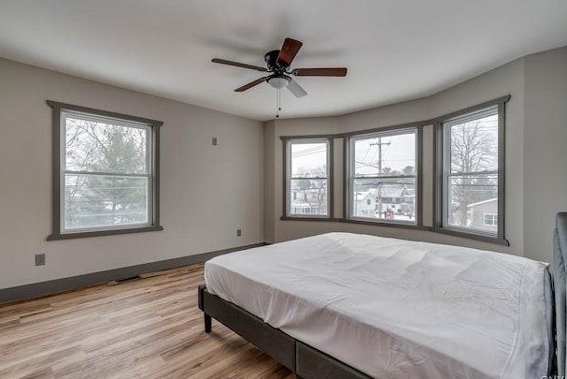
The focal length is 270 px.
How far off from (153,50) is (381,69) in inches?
96.1

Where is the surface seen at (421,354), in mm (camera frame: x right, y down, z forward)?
(541, 644, 1078)

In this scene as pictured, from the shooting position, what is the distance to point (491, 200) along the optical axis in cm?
330

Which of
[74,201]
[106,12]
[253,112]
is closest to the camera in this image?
[106,12]

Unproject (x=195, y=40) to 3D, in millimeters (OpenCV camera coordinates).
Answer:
(-805, -1359, 2518)

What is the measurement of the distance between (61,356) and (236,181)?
3.50 meters

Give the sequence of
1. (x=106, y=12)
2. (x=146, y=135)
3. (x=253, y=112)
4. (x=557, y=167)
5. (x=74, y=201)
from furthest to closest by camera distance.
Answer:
(x=253, y=112)
(x=146, y=135)
(x=74, y=201)
(x=557, y=167)
(x=106, y=12)

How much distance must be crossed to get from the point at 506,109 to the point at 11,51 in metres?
5.21

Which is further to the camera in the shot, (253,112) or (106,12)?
(253,112)

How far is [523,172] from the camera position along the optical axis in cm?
287

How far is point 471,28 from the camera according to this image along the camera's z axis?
2348mm

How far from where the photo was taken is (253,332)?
5.93ft

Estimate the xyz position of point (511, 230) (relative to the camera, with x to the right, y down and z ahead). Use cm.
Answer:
(246, 44, 300)

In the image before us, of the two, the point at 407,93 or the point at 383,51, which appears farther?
the point at 407,93

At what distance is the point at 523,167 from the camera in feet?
9.42

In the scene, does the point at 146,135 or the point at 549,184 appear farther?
the point at 146,135

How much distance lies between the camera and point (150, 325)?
2.48 metres

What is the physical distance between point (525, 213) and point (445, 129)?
1530mm

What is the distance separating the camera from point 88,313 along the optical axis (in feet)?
8.76

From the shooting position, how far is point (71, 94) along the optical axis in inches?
130

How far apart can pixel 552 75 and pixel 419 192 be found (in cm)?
192

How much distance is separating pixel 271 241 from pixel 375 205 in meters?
2.06

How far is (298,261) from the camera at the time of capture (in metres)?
2.23
